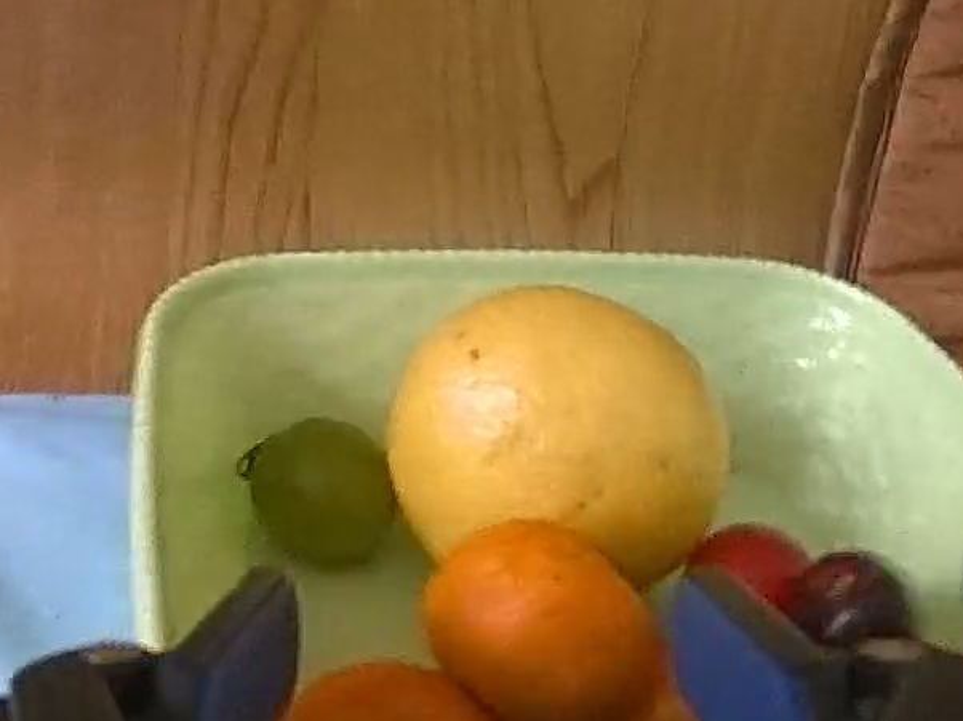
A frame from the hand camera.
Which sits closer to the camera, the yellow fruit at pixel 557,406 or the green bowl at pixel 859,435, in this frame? yellow fruit
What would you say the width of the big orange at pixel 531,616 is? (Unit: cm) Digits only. 3.8
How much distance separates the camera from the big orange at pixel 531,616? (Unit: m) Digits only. 0.177
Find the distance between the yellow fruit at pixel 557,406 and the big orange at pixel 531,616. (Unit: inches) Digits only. 1.7
